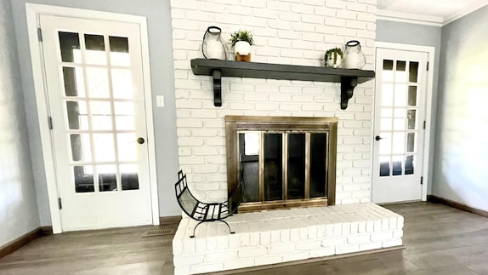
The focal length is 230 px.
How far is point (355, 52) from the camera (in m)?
1.987
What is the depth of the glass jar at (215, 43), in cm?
174.2
